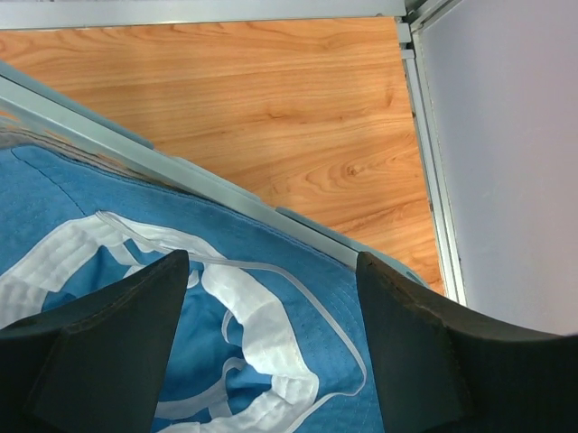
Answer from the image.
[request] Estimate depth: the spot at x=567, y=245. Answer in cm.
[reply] 30 cm.
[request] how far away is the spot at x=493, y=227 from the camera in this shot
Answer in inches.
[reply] 15 in.
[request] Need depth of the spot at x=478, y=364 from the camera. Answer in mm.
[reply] 56 mm.
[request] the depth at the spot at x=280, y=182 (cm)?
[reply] 32 cm.
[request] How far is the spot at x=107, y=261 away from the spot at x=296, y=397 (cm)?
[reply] 15 cm.
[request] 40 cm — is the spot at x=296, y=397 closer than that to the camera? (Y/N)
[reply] Y.
